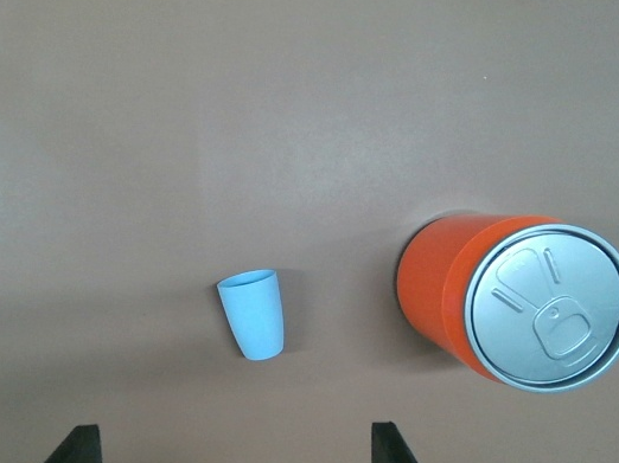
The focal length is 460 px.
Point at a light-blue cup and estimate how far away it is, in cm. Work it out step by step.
Pixel: (249, 294)
Edge pixels: (244, 272), (270, 358)
Size in pixels = sqrt((270 - 244)^2 + (358 - 272)^2) = 90 px
True size ≈ 12.1 cm
Distance = focal length * true size / size in pixels = 460 * 12.1 / 90 = 61.8 cm
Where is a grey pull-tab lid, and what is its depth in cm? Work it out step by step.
Pixel: (550, 302)
Edge pixels: (550, 225), (550, 391)
Size in pixels = 391 - 225 = 166 px
True size ≈ 16.4 cm
Distance = focal length * true size / size in pixels = 460 * 16.4 / 166 = 45.4 cm
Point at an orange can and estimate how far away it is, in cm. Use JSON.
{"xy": [527, 297], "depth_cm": 43.7}
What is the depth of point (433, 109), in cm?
60.5
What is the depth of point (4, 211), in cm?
62.1
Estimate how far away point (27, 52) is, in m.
0.59
